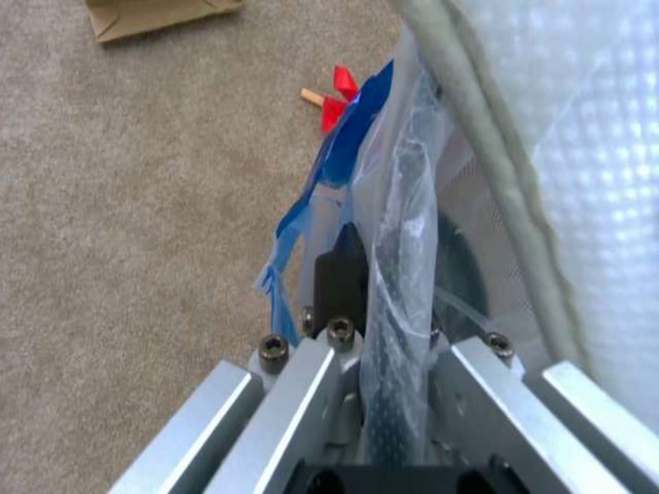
> Is the spot at (x=141, y=434) in front of the floor at (x=136, y=206), as seen from the camera? Write 1 for yes and 0 for no.
1
> Is the spot at (x=88, y=44) in front of the spot at (x=103, y=266), as seen from the camera? Write 1 for yes and 0 for no.
0
> Is the spot at (x=98, y=228) in front of the spot at (x=218, y=53), as seen from the camera? Write 1 for yes and 0 for no.
1
> I'm wondering how far the spot at (x=88, y=44) is from the floor at (x=136, y=206).
19.4 centimetres.
